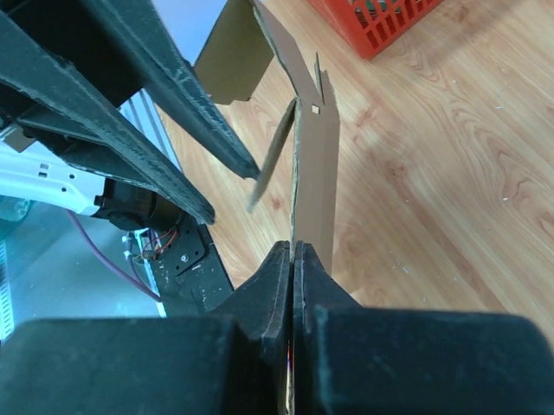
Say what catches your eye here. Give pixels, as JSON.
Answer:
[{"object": "sheet", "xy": [313, 173]}]

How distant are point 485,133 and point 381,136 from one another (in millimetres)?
122

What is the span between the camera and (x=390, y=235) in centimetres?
44.2

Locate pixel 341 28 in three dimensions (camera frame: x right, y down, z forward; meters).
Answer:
(0.080, -0.221, 0.452)

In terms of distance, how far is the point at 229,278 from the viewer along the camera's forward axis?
537 mm

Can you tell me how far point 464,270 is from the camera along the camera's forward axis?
1.295 feet

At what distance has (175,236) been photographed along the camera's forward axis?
0.590 meters

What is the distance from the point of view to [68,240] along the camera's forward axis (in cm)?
72.6

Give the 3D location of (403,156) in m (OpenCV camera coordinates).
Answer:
(0.159, -0.064, 0.459)

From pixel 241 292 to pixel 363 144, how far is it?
0.430 metres

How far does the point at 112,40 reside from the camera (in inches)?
5.13

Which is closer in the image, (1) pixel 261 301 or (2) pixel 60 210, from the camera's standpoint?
(1) pixel 261 301

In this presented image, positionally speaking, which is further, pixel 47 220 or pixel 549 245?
pixel 47 220

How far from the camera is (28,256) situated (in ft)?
2.549

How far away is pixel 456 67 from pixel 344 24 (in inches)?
6.05

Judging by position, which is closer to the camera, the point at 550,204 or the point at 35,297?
the point at 550,204

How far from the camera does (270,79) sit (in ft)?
1.953

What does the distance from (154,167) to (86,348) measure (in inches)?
3.34
